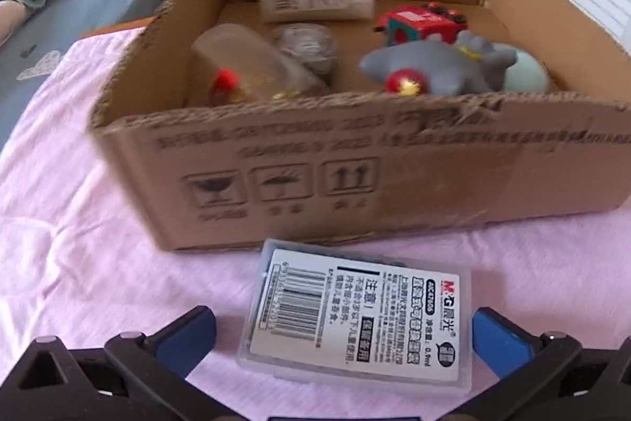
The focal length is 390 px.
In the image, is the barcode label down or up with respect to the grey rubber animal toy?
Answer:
down
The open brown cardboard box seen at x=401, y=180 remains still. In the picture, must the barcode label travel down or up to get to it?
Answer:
up
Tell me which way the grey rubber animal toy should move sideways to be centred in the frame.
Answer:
left
